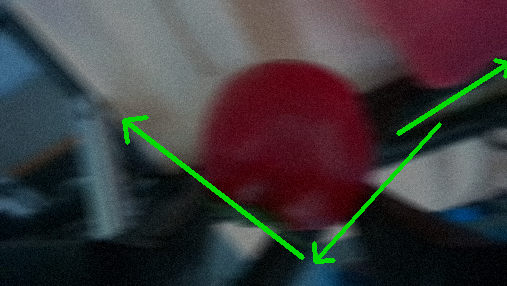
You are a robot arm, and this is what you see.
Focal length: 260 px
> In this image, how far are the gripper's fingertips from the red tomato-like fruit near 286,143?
roughly 3.4 centimetres
